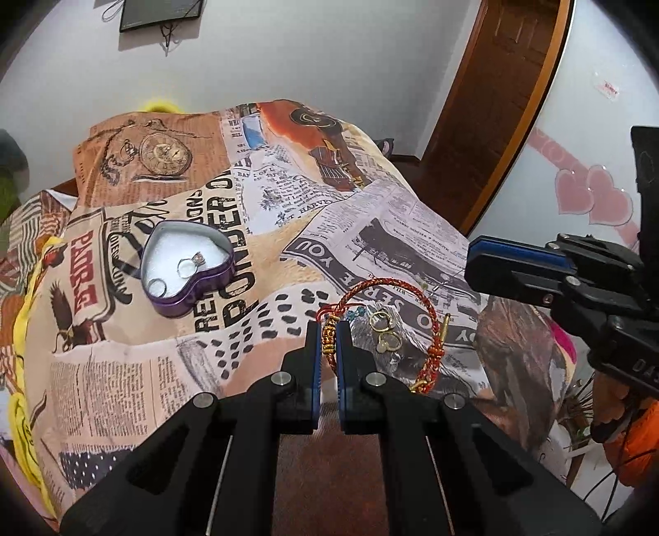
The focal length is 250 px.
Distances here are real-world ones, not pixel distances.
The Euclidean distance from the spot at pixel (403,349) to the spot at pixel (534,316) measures 236 mm.
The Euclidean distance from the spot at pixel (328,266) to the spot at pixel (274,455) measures 194 mm.
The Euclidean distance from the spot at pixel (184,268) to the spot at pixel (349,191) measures 275 mm.
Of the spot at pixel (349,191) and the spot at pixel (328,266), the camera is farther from the spot at pixel (349,191).
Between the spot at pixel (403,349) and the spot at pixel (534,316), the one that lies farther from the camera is the spot at pixel (534,316).
